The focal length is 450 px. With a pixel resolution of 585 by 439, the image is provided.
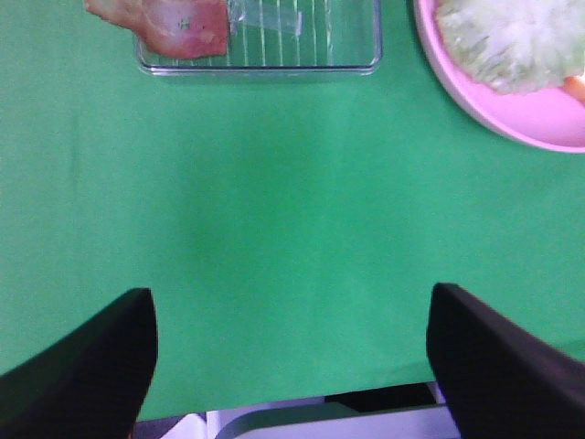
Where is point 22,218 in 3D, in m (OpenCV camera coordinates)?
(-0.158, 0.011, 0.267)

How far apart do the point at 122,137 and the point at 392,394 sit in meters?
0.251

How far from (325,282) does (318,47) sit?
154 millimetres

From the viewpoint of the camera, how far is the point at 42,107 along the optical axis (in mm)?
268

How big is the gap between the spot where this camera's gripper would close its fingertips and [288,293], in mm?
177

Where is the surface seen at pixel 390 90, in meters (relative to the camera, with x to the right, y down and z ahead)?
(0.067, -0.073, 0.304)

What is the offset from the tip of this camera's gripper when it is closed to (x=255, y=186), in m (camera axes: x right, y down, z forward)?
(-0.023, -0.040, 0.169)

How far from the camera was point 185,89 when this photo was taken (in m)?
0.282

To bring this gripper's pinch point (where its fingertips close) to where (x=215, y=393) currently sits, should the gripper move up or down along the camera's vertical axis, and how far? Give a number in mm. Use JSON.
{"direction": "down", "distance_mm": 93}

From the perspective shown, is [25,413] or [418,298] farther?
[418,298]

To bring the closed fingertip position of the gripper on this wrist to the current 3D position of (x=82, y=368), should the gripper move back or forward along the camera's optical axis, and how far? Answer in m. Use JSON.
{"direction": "back", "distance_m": 0.039}

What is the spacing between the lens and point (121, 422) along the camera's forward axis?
0.098m

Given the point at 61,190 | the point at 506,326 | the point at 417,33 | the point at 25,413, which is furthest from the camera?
the point at 417,33

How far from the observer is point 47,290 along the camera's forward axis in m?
0.271

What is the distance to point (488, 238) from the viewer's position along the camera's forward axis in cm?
31.8

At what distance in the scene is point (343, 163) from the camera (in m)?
0.299

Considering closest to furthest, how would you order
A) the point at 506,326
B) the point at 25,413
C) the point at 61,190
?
the point at 25,413 < the point at 506,326 < the point at 61,190

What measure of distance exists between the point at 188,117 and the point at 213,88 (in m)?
0.024

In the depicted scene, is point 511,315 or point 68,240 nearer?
point 68,240

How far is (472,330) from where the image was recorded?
0.097 m

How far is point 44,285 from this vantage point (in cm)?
27.1

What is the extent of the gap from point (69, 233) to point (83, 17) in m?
0.129

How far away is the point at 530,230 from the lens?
0.323 m

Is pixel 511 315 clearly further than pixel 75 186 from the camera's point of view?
Yes

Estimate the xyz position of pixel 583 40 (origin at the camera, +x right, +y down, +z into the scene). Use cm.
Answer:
(19.2, -10.4, 29.8)

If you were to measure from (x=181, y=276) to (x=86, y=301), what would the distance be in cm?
5.7

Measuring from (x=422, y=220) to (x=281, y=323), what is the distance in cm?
11.8
